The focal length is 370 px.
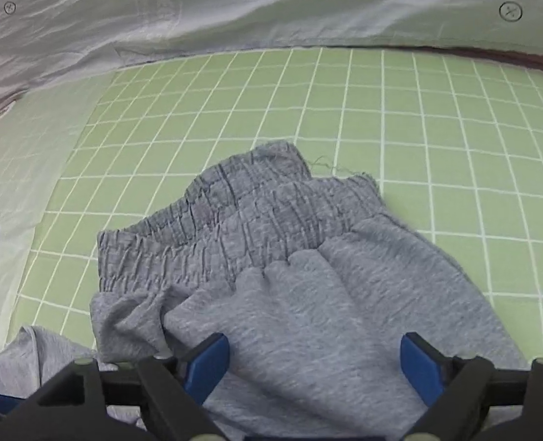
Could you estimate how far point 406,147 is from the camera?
31.1 centimetres

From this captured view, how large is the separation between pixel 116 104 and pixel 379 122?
35.0 centimetres

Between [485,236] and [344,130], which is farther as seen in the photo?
[344,130]

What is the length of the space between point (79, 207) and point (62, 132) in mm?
189

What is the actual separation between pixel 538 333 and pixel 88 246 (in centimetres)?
36.5

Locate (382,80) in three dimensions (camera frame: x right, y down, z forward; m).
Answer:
(0.124, -0.164, 0.389)

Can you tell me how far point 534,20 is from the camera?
1.042 ft

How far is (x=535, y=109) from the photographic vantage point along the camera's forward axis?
330 millimetres

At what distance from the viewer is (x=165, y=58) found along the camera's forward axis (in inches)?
20.55

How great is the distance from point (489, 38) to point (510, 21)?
1.55 inches

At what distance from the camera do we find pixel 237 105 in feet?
1.299

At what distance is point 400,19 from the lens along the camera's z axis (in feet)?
1.299

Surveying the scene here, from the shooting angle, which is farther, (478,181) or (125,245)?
(478,181)

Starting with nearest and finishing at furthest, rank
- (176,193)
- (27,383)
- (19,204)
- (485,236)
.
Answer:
(27,383) < (485,236) < (176,193) < (19,204)

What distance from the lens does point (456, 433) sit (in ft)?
0.181

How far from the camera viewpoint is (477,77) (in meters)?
0.376

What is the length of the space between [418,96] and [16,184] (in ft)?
1.653

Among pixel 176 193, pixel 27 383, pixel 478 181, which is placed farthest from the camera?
pixel 176 193

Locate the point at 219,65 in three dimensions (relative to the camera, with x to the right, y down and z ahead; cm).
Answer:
(-7.4, -21.1, 46.9)

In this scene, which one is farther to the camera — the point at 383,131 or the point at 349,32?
the point at 349,32

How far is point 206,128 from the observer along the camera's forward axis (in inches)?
14.81

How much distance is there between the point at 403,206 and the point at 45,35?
0.677 metres

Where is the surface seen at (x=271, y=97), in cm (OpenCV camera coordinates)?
(-0.3, -13.7, 39.4)
